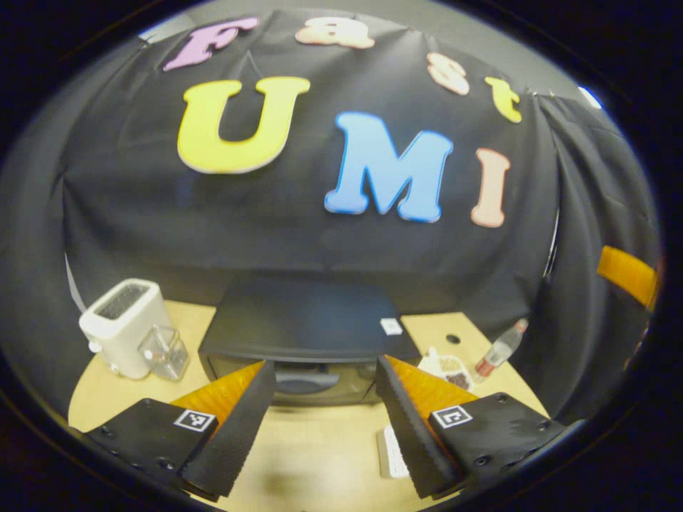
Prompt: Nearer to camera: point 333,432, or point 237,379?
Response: Point 237,379.

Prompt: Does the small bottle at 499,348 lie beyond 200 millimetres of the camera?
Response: Yes.

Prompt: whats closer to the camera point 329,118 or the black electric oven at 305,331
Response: The black electric oven at 305,331.

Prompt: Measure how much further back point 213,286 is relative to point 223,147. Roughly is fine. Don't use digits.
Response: One hundred forty-seven millimetres.

